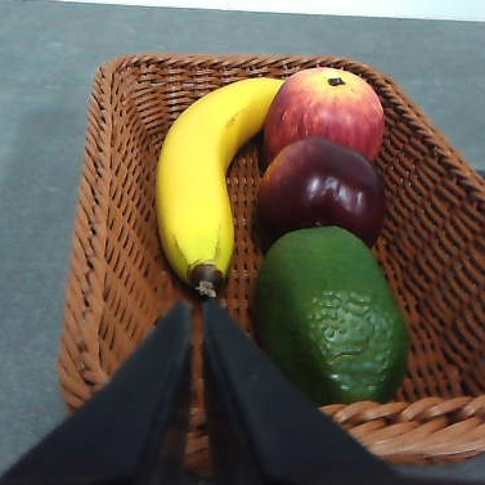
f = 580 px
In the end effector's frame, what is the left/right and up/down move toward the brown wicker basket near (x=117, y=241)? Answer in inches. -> In gripper coordinates, pointing the fingers straight at the brown wicker basket near (x=117, y=241) calls for a shift of 1.4 inches to the left and 1.6 inches down.
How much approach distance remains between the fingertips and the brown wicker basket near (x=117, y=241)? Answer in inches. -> Roughly 4.6 inches.
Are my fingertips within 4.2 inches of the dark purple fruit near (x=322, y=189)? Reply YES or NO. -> NO.
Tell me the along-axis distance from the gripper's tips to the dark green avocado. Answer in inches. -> Approx. 2.9 inches.
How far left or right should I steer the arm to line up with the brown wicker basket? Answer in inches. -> 1.4 inches to the left, more or less.
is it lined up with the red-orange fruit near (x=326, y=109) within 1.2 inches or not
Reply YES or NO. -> NO.
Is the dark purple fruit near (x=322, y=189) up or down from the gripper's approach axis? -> For pointing at the dark purple fruit near (x=322, y=189), the required vertical shift in the gripper's own frame is down.
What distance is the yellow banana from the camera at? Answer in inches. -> Close to 11.8 inches.
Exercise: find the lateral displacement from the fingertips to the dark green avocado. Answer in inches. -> 1.9 inches to the right to line up with the dark green avocado.
